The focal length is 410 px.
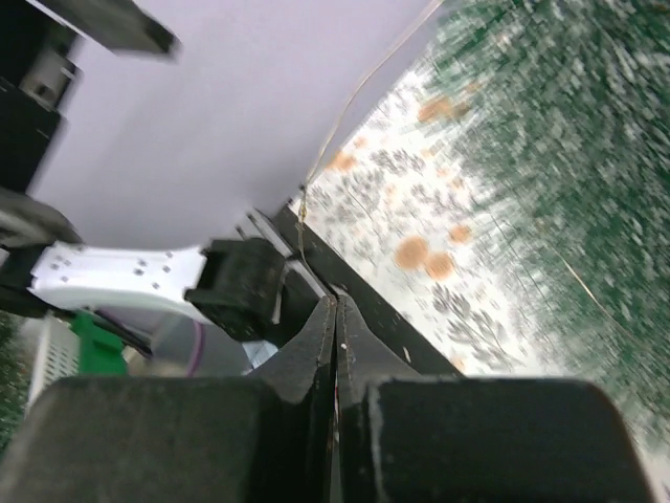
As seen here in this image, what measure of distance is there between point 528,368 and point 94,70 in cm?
60.0

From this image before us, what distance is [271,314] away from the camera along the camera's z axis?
373 mm

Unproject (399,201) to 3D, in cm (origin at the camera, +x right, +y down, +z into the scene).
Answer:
(7.2, -6.5, 49.1)

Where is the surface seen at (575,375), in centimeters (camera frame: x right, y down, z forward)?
(16.6, 8.4, 28.6)

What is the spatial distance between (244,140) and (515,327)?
1.623 ft

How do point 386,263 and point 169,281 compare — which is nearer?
point 169,281

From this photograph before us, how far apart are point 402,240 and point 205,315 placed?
0.724 feet

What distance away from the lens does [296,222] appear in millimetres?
614

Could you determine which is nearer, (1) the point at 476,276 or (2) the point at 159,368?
(1) the point at 476,276

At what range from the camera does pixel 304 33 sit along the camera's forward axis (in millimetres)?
615

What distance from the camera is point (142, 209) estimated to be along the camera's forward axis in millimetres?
626

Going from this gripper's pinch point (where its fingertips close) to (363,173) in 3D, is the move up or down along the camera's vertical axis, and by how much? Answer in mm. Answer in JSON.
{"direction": "up", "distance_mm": 133}

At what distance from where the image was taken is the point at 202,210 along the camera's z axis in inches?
26.35

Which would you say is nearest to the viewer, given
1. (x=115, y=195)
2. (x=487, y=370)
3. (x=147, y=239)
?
(x=487, y=370)

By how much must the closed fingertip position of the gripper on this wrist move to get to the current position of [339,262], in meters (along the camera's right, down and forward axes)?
(0.002, -0.011, 0.354)

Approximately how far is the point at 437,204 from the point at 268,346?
26.1cm

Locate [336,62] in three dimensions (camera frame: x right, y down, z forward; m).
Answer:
(-0.004, -0.311, 0.657)

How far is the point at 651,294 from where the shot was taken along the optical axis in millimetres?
281

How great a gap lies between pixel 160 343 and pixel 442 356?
50.2 cm

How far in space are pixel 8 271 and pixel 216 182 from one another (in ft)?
1.04

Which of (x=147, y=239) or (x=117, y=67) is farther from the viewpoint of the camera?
(x=147, y=239)

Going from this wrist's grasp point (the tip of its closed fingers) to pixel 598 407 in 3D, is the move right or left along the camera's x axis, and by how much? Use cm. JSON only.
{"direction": "right", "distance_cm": 2.2}

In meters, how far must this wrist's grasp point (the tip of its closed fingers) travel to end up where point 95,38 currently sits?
0.14

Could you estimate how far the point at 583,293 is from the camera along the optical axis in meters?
0.31

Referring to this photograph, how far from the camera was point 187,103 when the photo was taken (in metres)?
0.59

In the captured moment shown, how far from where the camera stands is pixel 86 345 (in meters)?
0.47

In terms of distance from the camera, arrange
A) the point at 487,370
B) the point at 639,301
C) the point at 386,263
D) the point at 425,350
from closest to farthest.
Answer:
the point at 639,301 → the point at 487,370 → the point at 425,350 → the point at 386,263
